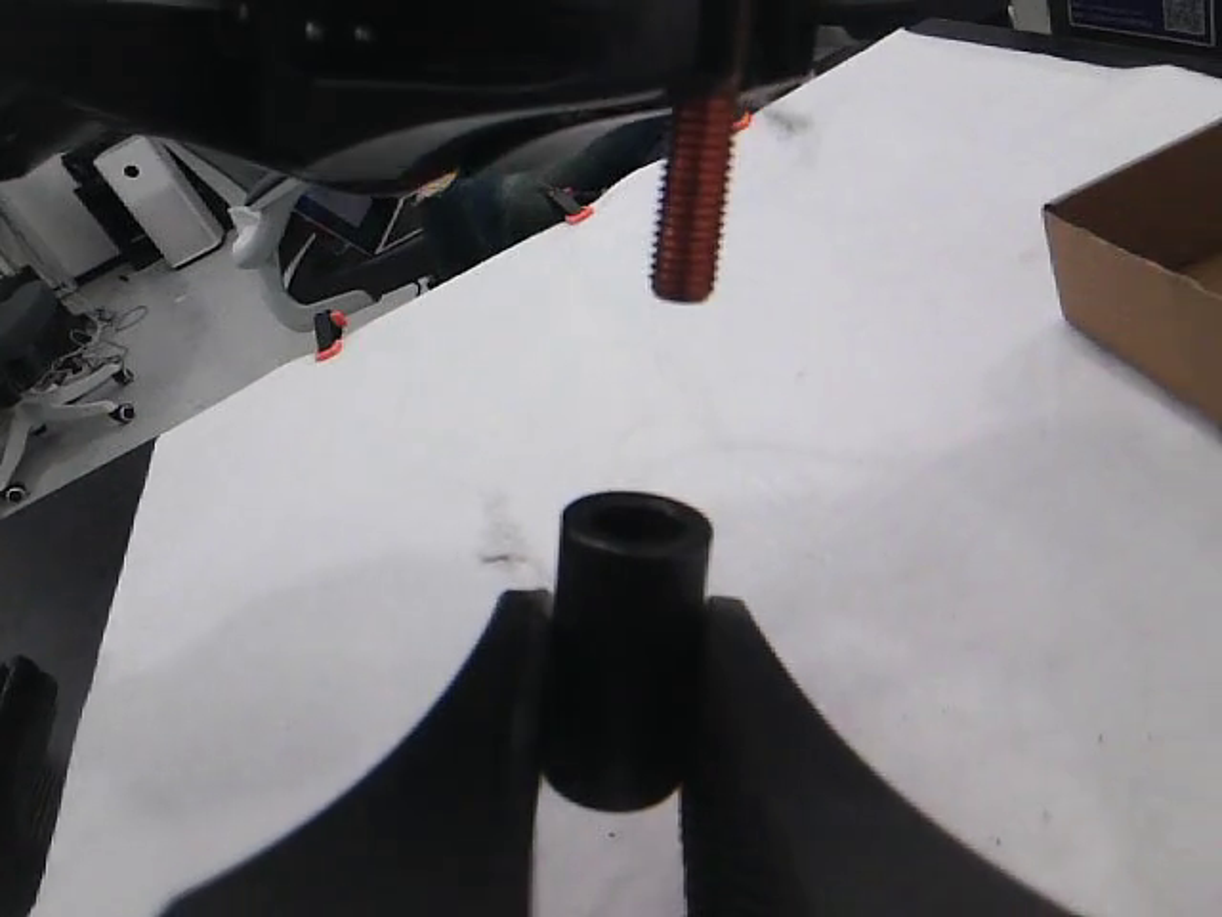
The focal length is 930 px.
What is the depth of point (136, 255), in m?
4.19
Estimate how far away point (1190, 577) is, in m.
0.25
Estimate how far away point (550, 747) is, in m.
0.08
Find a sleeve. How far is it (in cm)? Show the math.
Location: (631, 640)
Opposite edges: (611, 810), (639, 494)
Size in the image = sqrt((639 - 611)**2 + (810 - 494)**2) = 317 px
Actual size ~ 3.6 cm
Depth = focal length * actual size / size in the image = 930 * 3.6 / 317 = 10.6 cm
